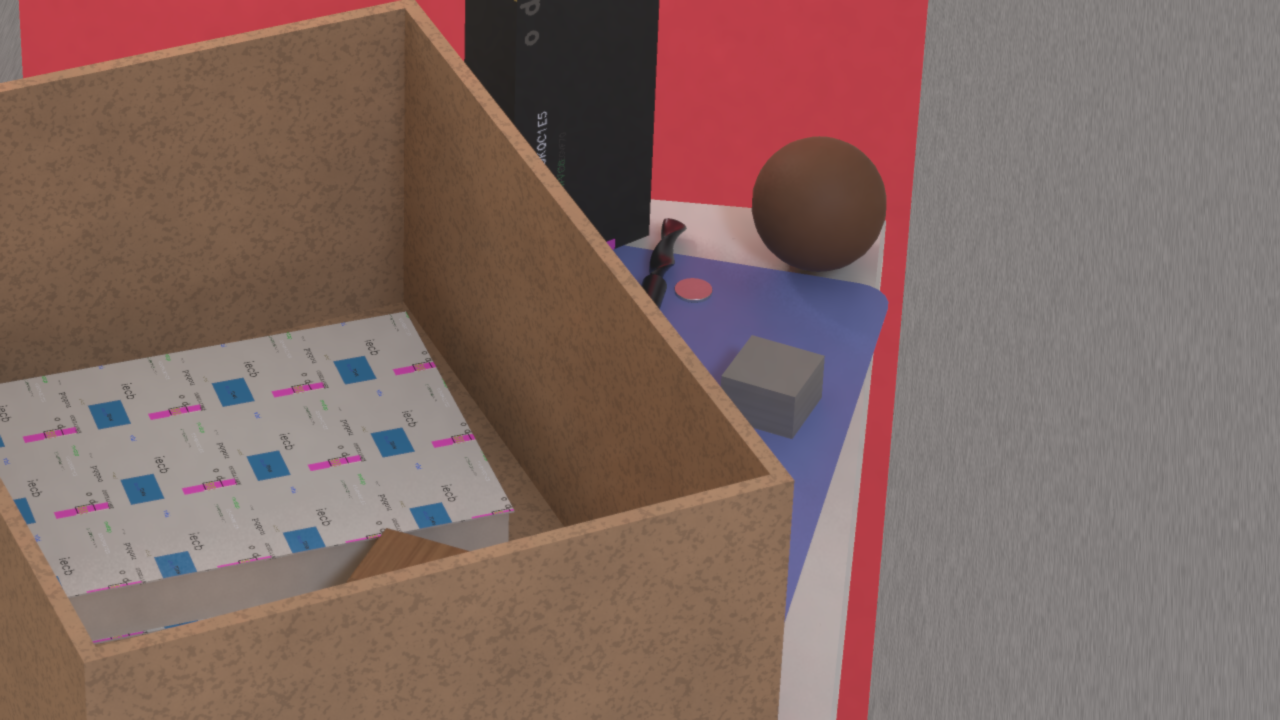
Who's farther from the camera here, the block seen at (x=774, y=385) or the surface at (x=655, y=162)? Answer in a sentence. I think the surface at (x=655, y=162).
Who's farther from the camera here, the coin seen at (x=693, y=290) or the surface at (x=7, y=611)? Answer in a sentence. I think the coin seen at (x=693, y=290).
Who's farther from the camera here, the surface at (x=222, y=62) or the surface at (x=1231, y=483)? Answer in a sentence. I think the surface at (x=1231, y=483).
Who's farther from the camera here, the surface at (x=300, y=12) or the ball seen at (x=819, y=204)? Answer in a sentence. I think the surface at (x=300, y=12).
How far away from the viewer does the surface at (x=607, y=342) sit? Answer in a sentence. It's about 1.94 m away.
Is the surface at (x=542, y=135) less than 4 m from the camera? yes
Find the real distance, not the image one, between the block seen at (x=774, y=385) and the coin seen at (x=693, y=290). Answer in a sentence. My estimate is 0.12 m.
